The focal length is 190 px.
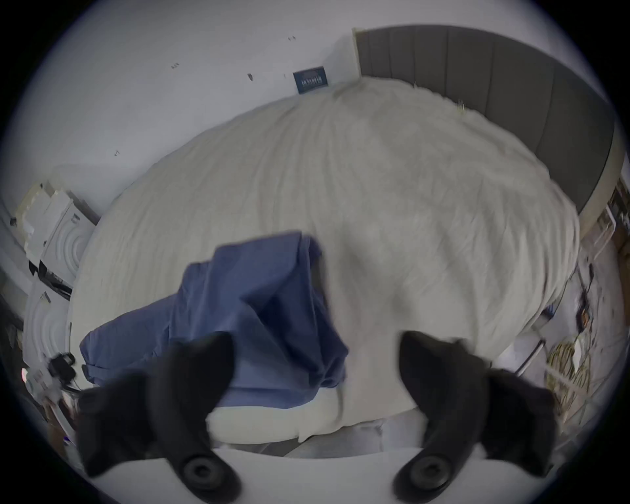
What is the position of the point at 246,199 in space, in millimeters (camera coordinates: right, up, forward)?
(-112, 88, 288)

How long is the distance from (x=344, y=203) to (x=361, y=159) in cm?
10.6

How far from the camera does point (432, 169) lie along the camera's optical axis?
240mm

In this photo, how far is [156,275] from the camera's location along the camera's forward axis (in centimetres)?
25.9

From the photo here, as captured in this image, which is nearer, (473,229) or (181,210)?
(473,229)

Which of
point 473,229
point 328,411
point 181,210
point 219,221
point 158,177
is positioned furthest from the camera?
point 158,177

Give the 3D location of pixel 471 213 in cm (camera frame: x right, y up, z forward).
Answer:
(21.2, 5.2, 19.2)

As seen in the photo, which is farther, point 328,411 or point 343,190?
point 343,190

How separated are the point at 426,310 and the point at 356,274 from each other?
0.082 m

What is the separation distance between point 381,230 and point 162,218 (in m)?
0.464

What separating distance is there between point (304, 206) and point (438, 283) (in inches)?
7.57

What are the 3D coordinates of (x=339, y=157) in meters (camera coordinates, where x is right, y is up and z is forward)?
(0.042, 0.162, 0.293)

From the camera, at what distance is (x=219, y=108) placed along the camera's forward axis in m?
0.744

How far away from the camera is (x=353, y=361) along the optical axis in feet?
0.494

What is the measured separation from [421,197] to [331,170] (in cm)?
14.4

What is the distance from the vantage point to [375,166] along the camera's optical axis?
0.266 meters

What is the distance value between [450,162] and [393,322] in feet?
0.919

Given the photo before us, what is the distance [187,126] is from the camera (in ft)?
2.436

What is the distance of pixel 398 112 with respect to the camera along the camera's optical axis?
1.126 ft

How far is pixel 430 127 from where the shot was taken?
29.1 cm

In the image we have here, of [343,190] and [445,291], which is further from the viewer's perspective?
[343,190]

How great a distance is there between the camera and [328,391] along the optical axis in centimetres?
14.3

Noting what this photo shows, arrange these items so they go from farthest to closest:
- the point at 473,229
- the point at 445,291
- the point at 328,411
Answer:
the point at 473,229 > the point at 445,291 > the point at 328,411
